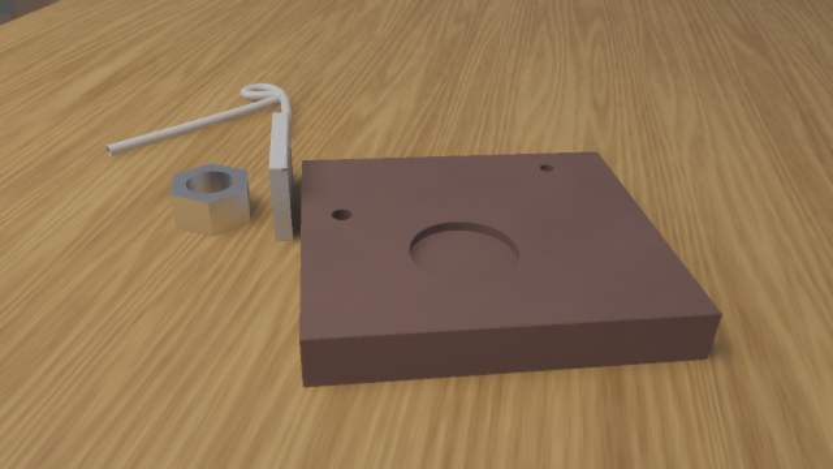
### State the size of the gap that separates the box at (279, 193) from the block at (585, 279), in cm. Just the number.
0.6

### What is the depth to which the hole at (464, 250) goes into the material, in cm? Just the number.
0.5

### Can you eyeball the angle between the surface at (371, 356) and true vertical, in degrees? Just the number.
0

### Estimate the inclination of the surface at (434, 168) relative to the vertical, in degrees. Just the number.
90

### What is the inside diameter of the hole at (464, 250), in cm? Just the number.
5.0

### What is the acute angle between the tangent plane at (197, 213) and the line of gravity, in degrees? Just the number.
0

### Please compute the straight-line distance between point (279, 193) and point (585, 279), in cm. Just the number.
15.3

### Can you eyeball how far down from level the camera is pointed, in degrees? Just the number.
33

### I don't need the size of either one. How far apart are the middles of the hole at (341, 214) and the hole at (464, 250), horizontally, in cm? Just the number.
6.4

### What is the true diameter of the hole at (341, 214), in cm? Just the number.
1.0

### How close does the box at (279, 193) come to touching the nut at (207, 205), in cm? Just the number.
1.4

